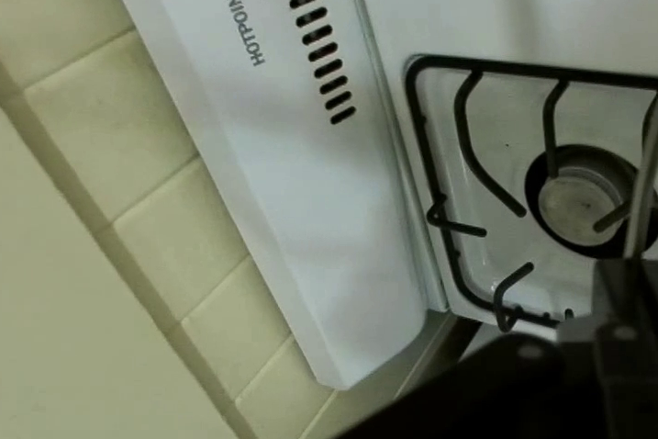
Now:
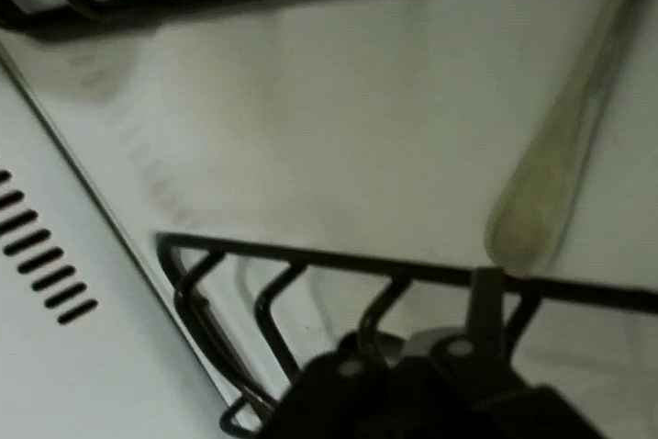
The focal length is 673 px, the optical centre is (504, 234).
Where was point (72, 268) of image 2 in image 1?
[345, 78]
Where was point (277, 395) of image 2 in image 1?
[468, 200]
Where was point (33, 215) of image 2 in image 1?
[329, 29]
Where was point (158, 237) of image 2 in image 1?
[414, 58]
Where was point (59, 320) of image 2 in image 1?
[331, 119]
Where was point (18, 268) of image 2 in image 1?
[315, 73]
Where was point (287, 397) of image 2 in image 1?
on the gripper
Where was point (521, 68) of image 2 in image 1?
out of view
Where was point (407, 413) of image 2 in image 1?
on the gripper
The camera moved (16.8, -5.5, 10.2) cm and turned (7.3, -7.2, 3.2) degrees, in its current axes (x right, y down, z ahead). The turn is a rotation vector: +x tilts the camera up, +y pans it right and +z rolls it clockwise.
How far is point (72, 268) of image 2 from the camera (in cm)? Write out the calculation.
Same point in image 1: (345, 78)
Lens distortion: small
With the camera's turn undone = (345, 78) rotated by (-7.3, 7.2, -3.2) degrees = (429, 175)
Disparity in x = 429 - 72 = 357 px
Pixels from centre = 429 - 504 = -75 px
Depth = (focal length * move right - pixels from centre * move ahead) / disparity = (673 * 16.8 - (-75) * 10.2) / 357 = (11306.4 - (-765)) / 357 = 12071.4 / 357 = 33.8 cm
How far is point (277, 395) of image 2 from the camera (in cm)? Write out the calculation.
Same point in image 1: (468, 200)
Lens distortion: small
With the camera's turn undone = (468, 200) rotated by (-7.3, 7.2, -3.2) degrees = (553, 286)
Disparity in x = 553 - 277 = 276 px
Pixels from centre = 553 - 504 = 49 px
Depth = (focal length * move right - pixels from centre * move ahead) / disparity = (673 * 16.8 - 49 * 10.2) / 276 = (11306.4 - 499.8) / 276 = 10806.6 / 276 = 39.2 cm
